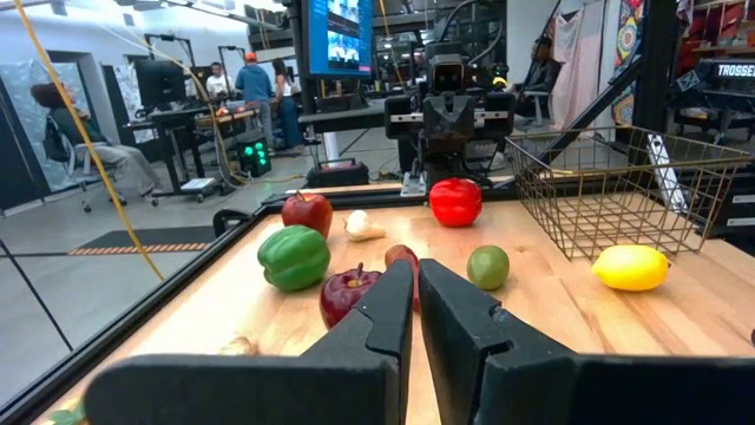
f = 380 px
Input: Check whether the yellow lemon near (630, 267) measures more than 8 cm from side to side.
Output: nope
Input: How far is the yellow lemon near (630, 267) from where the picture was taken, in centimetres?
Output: 40.4 cm
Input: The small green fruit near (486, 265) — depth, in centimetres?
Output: 43.9 cm
